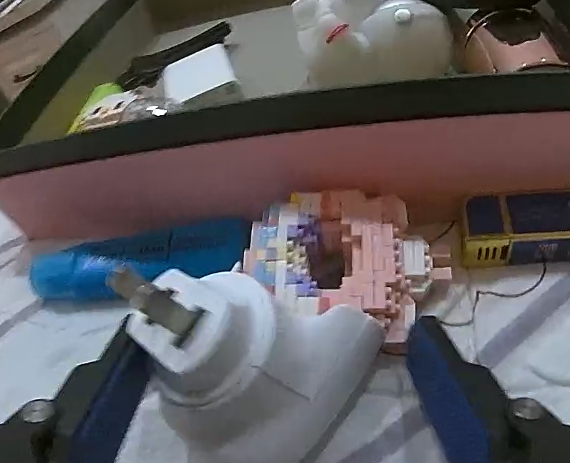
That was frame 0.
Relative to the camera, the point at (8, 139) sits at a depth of 20.0 cm.
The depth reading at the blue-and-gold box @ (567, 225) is 11.9 cm.
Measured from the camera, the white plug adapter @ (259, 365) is 9.3 cm away.
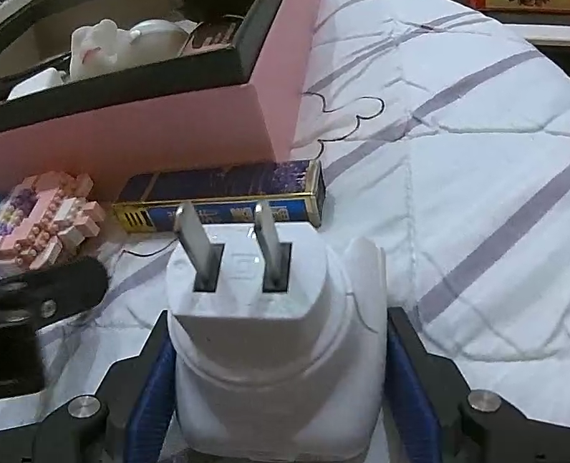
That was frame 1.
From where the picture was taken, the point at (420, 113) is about 17.7 cm away.
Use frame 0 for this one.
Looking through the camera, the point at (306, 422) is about 10.2 cm away.
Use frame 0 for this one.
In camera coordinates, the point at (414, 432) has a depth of 10.9 cm.
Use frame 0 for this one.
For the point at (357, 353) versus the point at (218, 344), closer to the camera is the point at (218, 344).
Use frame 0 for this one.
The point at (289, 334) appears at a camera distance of 10.0 cm.
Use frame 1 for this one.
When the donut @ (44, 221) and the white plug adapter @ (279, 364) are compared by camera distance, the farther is the donut.
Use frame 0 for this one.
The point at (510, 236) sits 12.4 cm from the camera.
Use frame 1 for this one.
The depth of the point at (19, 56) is 33.7 cm.
